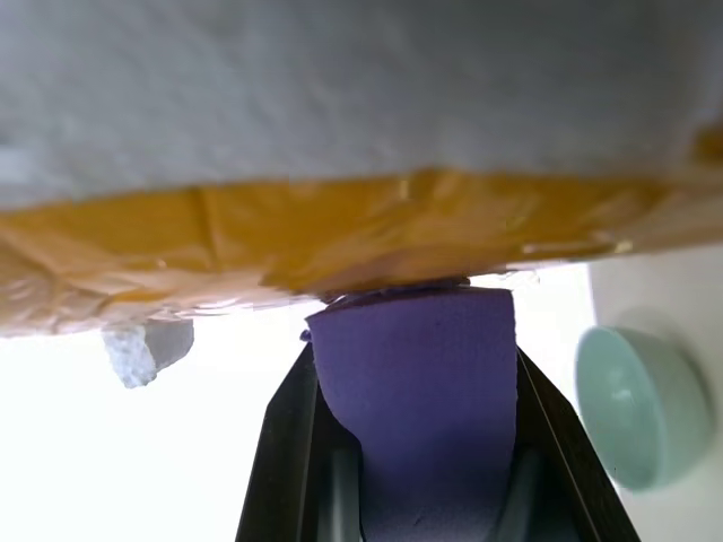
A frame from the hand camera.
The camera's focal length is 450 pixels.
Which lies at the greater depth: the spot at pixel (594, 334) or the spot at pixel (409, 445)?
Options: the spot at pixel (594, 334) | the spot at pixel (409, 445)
the spot at pixel (594, 334)

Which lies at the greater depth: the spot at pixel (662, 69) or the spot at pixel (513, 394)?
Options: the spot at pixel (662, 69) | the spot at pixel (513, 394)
the spot at pixel (513, 394)

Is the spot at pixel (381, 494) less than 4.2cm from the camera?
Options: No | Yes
No

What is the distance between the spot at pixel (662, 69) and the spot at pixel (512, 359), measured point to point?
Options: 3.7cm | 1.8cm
3.7cm

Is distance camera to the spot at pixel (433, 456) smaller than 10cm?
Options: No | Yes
Yes

